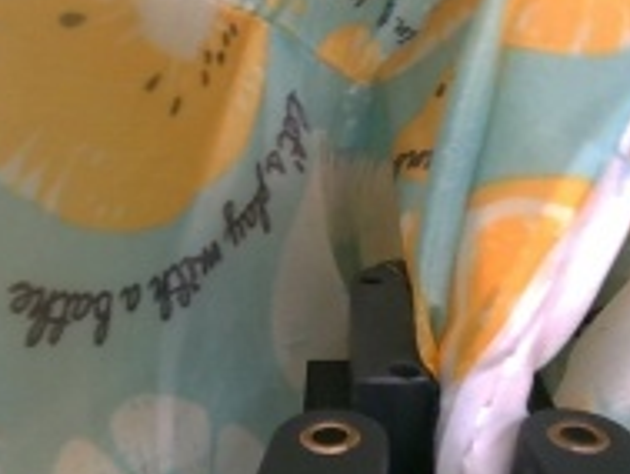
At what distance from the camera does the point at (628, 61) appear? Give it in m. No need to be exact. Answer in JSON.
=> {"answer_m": 0.08}
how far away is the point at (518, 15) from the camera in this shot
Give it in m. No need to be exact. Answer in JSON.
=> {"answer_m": 0.08}
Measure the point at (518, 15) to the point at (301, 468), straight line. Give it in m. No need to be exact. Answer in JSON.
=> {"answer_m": 0.05}
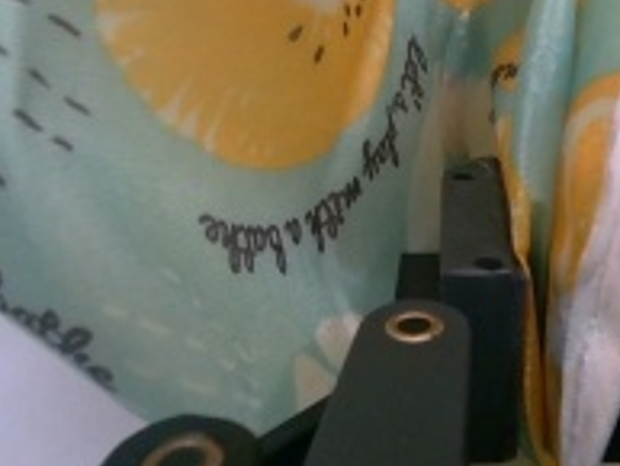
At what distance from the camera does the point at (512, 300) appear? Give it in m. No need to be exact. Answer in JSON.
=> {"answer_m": 0.07}
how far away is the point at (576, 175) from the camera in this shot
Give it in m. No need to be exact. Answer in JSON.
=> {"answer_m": 0.07}
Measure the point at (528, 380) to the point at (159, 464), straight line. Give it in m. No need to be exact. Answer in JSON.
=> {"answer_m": 0.04}
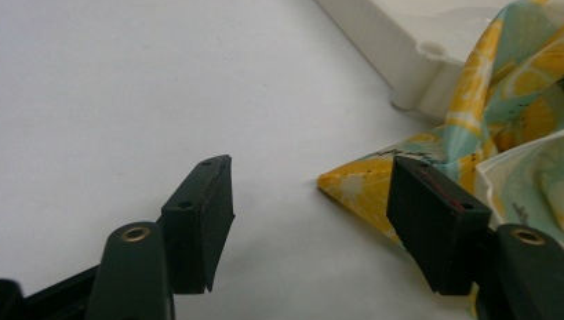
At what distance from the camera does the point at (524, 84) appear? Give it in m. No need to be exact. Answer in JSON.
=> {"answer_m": 0.12}
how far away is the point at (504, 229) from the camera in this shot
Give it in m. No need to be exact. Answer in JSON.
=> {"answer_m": 0.06}
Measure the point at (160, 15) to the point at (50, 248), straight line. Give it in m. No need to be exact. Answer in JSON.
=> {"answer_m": 0.18}
